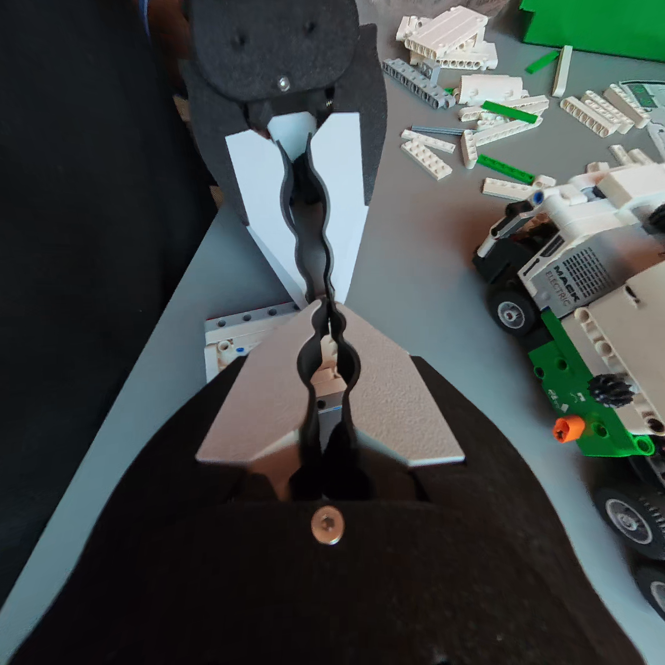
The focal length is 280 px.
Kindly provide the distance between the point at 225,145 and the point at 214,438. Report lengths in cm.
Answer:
13.3 cm
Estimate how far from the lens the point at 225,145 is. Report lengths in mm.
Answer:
133 mm
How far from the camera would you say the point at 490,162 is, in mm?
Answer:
238 mm
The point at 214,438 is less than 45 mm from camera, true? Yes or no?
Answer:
no
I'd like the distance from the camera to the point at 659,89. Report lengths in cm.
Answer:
27.6 cm
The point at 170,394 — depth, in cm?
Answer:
16.5 cm
